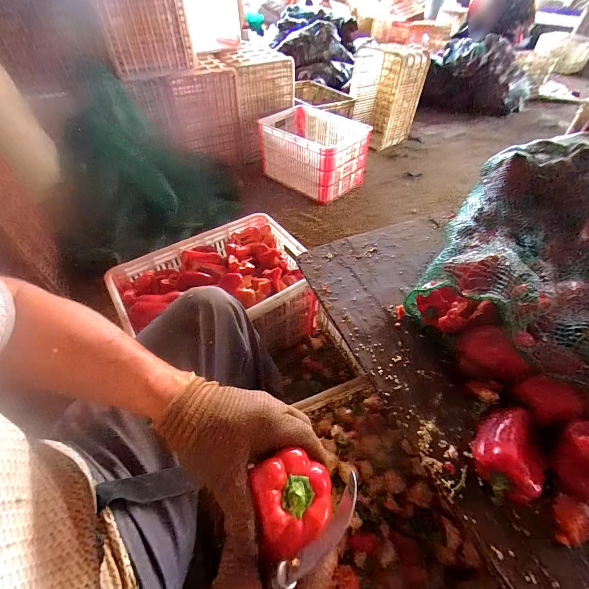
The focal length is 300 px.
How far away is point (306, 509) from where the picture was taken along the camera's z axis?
0.247 metres

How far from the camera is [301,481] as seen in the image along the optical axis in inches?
10.02

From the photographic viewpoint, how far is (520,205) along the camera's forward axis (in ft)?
2.259

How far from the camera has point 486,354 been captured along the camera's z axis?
52.7 centimetres

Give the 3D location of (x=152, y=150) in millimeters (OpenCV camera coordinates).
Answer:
(-639, -650, 1358)

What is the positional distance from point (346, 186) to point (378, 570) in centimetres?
144.2

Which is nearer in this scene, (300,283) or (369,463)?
(369,463)

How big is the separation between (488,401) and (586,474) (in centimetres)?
13.5

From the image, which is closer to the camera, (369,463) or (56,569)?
(56,569)

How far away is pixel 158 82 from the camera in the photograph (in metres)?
1.219

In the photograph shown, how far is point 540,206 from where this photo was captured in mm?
678

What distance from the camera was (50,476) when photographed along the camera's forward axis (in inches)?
9.47

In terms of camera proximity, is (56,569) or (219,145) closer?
(56,569)

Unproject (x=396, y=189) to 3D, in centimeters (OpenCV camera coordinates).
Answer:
(55.3, -57.1, 163.9)

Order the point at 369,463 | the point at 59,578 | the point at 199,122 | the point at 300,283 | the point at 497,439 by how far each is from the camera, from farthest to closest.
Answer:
the point at 199,122, the point at 300,283, the point at 369,463, the point at 497,439, the point at 59,578

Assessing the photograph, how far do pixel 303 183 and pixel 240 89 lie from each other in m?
0.527

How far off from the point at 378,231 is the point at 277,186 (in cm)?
89.0

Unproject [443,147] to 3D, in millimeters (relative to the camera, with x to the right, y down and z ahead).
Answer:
(951, -943, 1925)

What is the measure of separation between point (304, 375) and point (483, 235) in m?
0.596

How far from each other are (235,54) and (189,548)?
1.662 m

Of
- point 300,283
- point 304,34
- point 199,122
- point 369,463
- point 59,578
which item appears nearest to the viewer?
point 59,578

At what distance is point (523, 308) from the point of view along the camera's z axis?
0.480 metres

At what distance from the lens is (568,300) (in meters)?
0.537
